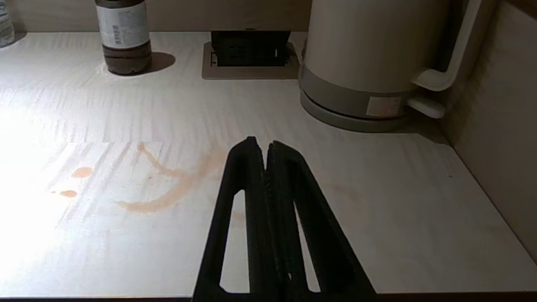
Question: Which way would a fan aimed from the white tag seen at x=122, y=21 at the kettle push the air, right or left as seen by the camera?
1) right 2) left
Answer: 1

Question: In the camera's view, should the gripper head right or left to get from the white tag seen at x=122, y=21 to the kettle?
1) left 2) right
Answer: 2

